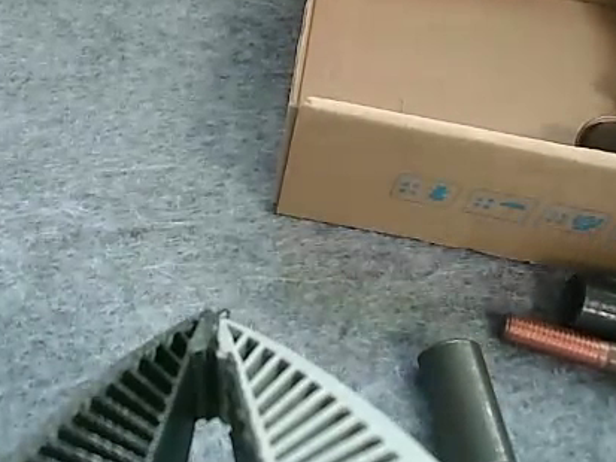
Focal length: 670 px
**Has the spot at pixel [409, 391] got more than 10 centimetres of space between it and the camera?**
Yes

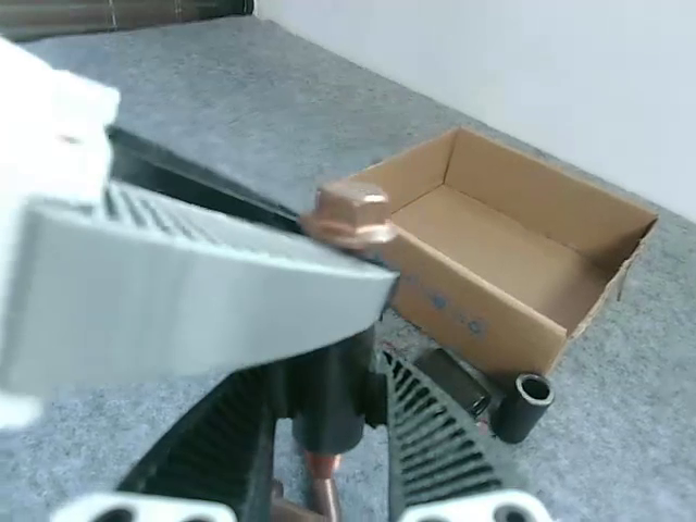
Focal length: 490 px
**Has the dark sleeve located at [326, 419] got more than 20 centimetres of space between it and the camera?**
No

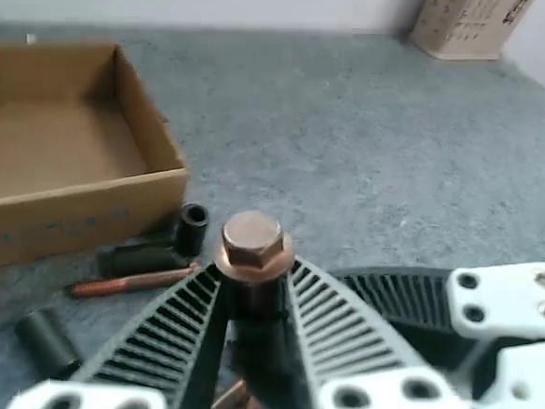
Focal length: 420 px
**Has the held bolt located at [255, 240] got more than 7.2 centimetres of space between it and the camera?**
Yes

